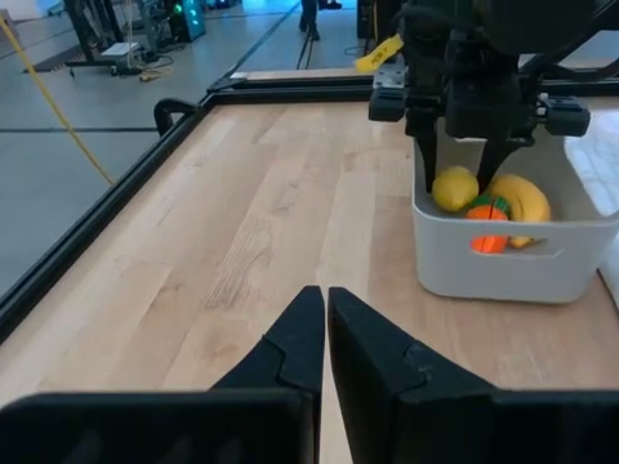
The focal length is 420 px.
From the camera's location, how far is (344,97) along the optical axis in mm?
719

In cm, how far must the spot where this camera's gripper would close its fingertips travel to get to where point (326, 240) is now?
31.9

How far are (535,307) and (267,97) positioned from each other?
567mm

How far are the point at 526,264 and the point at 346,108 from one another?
1.518 feet

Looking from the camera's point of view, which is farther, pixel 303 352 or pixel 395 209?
pixel 395 209

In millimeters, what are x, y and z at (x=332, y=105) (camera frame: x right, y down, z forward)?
(37, -215, 713)

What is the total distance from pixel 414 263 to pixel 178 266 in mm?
230

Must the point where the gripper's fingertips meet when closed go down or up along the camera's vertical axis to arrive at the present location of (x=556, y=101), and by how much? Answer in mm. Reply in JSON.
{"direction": "up", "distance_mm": 138}

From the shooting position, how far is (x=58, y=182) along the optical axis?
2.569 meters

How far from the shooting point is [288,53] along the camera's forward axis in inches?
170.96

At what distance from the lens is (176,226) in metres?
0.468

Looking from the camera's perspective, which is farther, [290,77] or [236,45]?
[236,45]

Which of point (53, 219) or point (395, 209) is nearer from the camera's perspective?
point (395, 209)

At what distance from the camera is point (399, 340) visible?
0.075 m

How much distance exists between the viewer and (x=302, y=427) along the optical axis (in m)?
0.036

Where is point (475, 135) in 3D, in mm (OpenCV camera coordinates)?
(128, -74, 329)

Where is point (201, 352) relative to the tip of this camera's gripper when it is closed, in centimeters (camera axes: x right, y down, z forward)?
(-9.1, 7.6, 21.9)

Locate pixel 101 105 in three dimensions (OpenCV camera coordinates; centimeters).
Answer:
(-188.2, -114.6, 367.2)

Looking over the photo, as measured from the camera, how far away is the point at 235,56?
449.0 cm

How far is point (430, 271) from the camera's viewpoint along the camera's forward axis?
0.334 meters

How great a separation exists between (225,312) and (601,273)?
31.8 cm

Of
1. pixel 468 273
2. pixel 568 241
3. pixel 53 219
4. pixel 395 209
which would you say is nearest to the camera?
pixel 568 241

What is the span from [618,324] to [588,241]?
8.5 centimetres

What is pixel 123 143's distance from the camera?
2.961 metres

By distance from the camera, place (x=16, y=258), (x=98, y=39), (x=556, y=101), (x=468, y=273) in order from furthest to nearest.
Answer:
(x=98, y=39), (x=16, y=258), (x=556, y=101), (x=468, y=273)

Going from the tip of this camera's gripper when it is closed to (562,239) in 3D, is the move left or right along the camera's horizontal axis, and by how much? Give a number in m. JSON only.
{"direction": "right", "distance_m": 0.165}

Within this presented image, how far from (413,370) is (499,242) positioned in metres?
0.268
